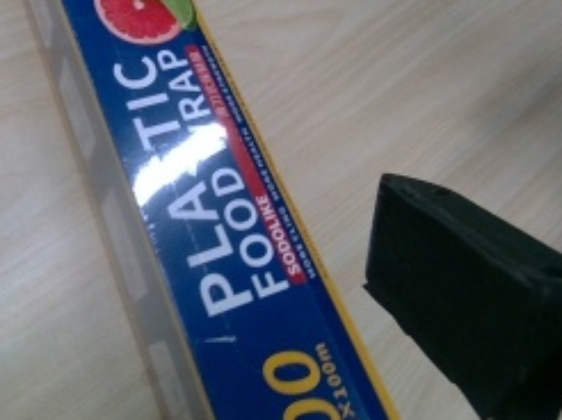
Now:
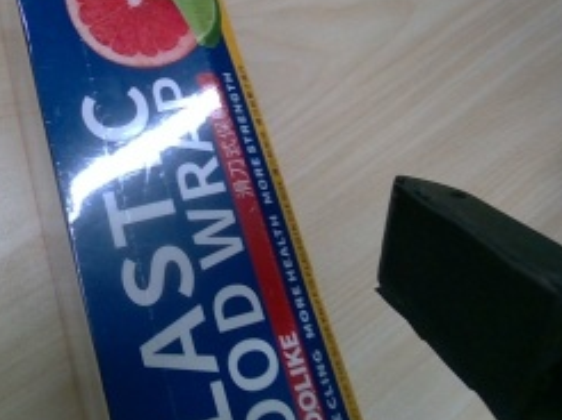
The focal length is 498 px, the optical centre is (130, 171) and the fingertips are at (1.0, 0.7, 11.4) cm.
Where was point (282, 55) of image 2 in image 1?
[246, 54]
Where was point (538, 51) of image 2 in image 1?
[443, 40]
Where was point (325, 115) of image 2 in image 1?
[283, 94]
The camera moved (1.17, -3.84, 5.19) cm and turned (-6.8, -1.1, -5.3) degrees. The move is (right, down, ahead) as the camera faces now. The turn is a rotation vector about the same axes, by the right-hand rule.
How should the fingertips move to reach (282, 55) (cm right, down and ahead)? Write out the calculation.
Same point in image 1: (246, 54)
Lens distortion: small
With the camera's turn undone = (246, 54) rotated by (6.8, 1.1, 5.3) degrees = (274, 1)
Disparity in y = 1 - 55 = -54 px
Pixels from centre = 1 - 171 = -170 px
Depth = (focal length * move down - pixels from centre * move ahead) / disparity = (498 * (-3.84) - (-170) * 5.19) / (-54) = (-1912.32 - (-882.3)) / (-54) = -1030.02 / (-54) = 19.1 cm
Right of the camera = (x - centre x) * depth / focal length = (282 - 130) * 19.1 / 498 = 5.8 cm
Down from the camera = (y - centre y) * depth / focal length = (55 - 171) * 19.1 / 498 = -4.4 cm
Offset = (right, down, depth) - fingertips = (5.8, -4.4, 19.1) - (1.0, 0.7, 11.4) = (4.8, -5.1, 7.7) cm
Between the fingers? no
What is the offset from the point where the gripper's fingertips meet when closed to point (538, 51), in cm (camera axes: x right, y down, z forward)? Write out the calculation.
Same point in image 1: (443, 40)
Lens distortion: small
With the camera's turn undone = (443, 40) rotated by (6.8, 1.1, 5.3) degrees = (482, 4)
Disparity in x = 482 - 538 = -56 px
Pixels from centre = 482 - 130 = 352 px
Depth = (focal length * move right - pixels from centre * move ahead) / disparity = (498 * 1.17 - 352 * 5.19) / (-56) = (582.66 - 1826.88) / (-56) = -1244.22 / (-56) = 22.2 cm
Right of the camera ~ 18.4 cm
Down from the camera ~ -5.5 cm
Offset = (right, down, depth) - fingertips = (18.4, -5.5, 22.2) - (1.0, 0.7, 11.4) = (17.4, -6.2, 10.8) cm
Between the fingers? no
